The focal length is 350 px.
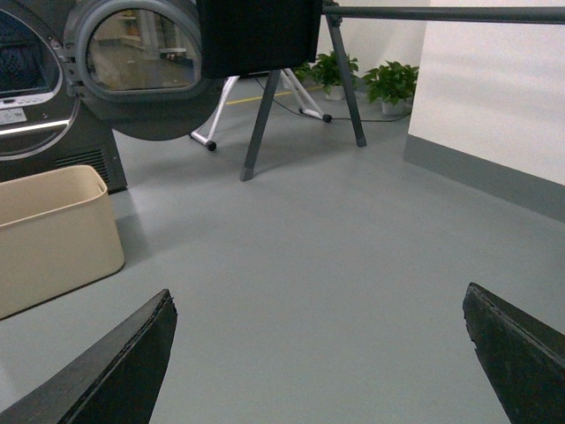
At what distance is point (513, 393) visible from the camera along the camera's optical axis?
80 mm

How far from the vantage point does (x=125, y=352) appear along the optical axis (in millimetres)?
74

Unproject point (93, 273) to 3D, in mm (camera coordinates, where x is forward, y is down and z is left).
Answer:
(905, 148, 492)

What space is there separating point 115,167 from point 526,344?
54.45 inches

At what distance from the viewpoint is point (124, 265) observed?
0.972 metres

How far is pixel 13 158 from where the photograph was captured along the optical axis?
1058mm

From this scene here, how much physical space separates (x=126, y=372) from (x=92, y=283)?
0.970 m

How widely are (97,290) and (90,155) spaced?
0.534 metres

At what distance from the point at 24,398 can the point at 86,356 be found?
0.012 meters

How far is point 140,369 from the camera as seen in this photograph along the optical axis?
80 millimetres

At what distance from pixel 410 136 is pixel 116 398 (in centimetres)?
166.1

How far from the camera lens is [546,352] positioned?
71mm

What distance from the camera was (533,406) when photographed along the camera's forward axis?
75mm

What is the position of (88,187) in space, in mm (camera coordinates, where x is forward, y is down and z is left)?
(993, -82, 552)

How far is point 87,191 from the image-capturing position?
3.274ft

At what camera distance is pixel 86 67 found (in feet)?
3.395

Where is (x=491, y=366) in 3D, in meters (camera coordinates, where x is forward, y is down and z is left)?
(0.087, 0.038, -0.052)

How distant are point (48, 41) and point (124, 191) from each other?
0.544m
